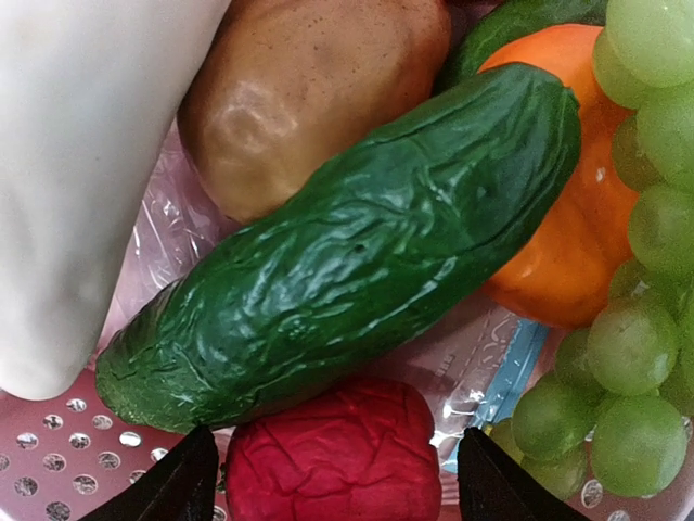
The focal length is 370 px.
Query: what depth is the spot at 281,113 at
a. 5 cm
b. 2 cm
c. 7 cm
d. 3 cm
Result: c
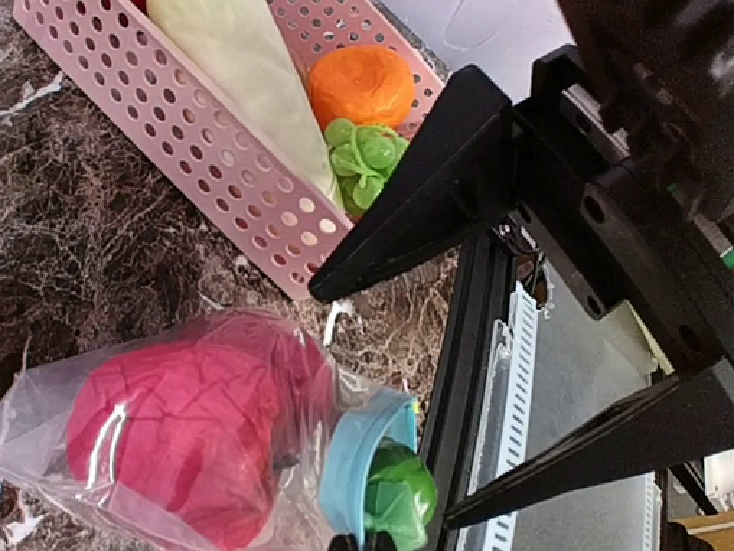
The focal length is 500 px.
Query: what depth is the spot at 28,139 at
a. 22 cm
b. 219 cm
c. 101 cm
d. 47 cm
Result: a
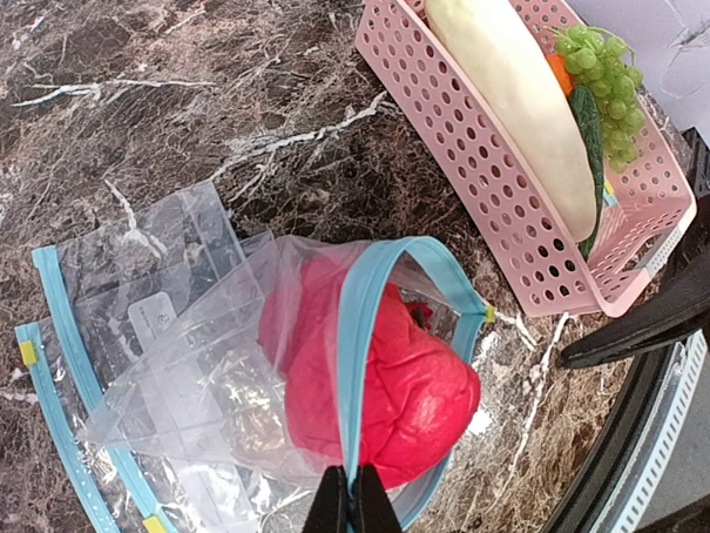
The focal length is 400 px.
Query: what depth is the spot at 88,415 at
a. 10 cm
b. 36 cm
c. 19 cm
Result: c
